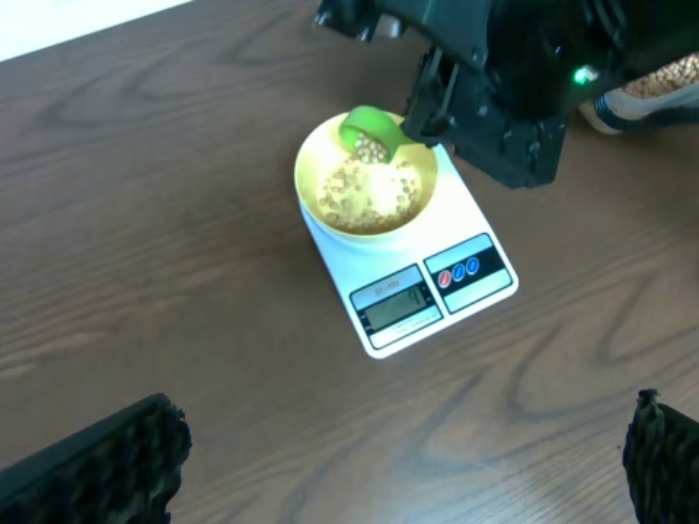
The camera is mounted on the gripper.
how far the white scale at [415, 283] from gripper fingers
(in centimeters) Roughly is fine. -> 33 centimeters.
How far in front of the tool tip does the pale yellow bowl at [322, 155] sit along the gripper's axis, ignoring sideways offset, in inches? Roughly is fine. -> 14 inches.
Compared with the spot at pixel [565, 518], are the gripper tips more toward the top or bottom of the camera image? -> Top.
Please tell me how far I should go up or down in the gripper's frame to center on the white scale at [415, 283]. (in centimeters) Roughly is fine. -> Down by 13 centimeters.
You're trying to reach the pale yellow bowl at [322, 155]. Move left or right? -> Left.
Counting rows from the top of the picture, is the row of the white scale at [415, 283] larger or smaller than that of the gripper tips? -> Smaller.
